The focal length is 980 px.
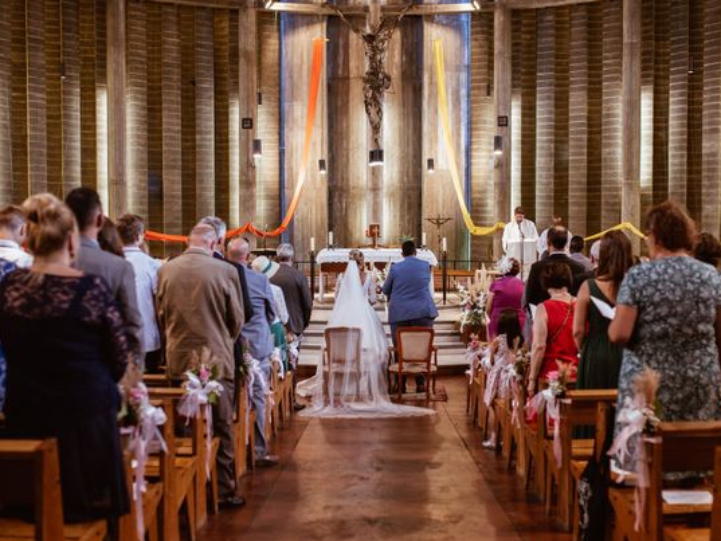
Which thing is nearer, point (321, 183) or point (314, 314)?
point (314, 314)

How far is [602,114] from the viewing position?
1560 cm

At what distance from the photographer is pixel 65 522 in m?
3.33

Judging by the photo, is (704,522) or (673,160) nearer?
(704,522)

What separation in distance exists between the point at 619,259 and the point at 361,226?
12.2 metres

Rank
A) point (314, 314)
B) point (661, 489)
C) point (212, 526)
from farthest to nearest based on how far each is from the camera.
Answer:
point (314, 314) → point (212, 526) → point (661, 489)

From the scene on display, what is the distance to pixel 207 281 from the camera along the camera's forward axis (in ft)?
16.6

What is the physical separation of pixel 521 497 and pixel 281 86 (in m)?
12.0

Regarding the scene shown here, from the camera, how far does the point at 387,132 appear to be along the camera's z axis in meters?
16.6

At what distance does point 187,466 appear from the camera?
4719 mm

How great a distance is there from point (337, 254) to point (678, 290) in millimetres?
9102

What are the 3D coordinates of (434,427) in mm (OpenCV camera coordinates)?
(575, 1223, 7639)

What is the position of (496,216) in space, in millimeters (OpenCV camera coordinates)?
(2167, -858, 15676)

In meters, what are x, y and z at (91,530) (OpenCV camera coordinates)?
(-0.90, 0.88, 3.32)

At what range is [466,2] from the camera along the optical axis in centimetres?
1634

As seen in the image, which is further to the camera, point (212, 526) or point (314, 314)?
point (314, 314)

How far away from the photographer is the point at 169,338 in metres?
5.11

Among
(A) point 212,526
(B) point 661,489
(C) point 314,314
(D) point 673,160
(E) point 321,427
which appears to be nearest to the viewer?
(B) point 661,489

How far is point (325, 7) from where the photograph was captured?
16036 mm

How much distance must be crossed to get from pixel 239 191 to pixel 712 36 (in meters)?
7.57

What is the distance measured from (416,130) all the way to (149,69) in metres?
4.47

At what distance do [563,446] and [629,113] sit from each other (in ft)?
36.2

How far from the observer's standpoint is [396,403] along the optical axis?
8.75 m
